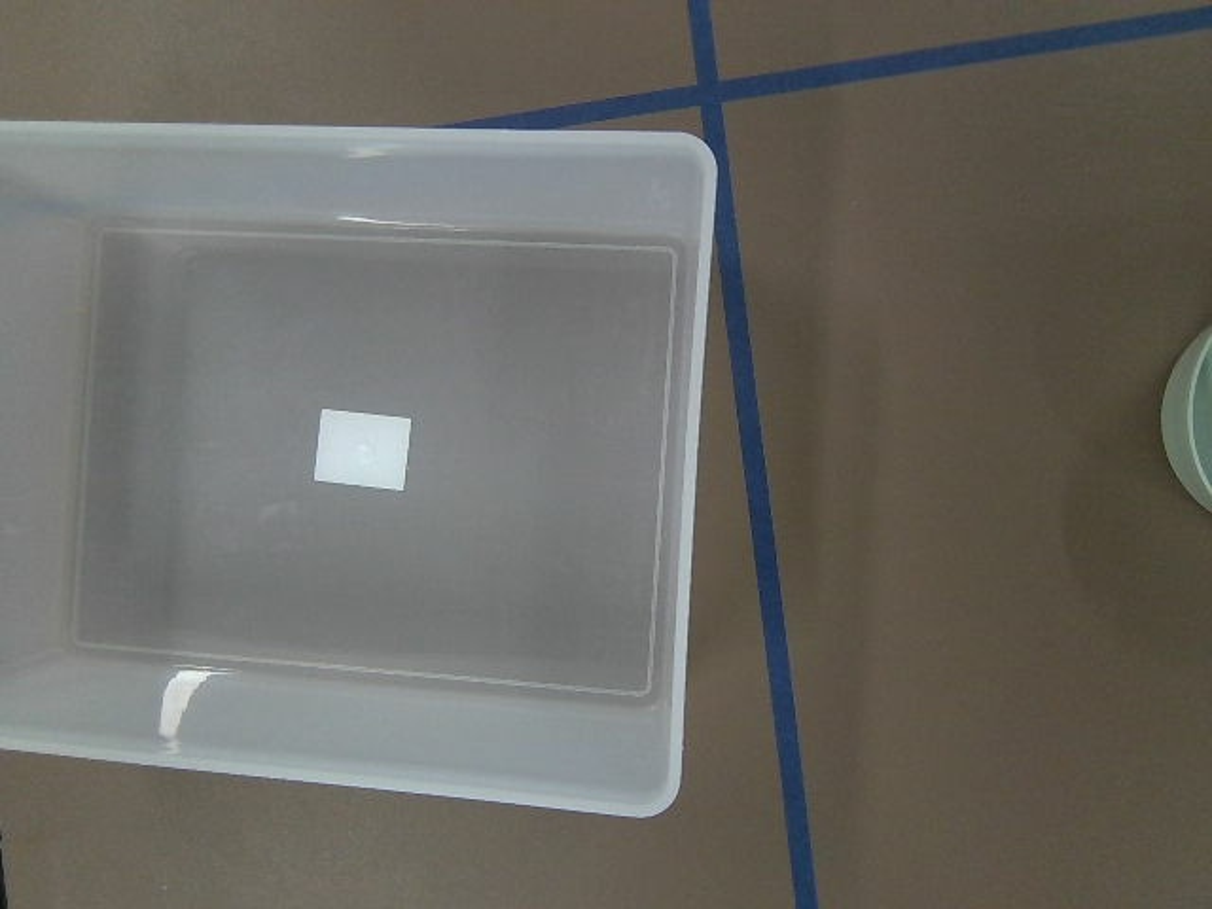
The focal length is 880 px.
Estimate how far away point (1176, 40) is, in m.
0.39
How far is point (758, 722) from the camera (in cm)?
40.4
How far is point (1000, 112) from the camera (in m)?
0.40
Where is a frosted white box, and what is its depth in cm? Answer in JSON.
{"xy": [379, 455], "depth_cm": 42.3}
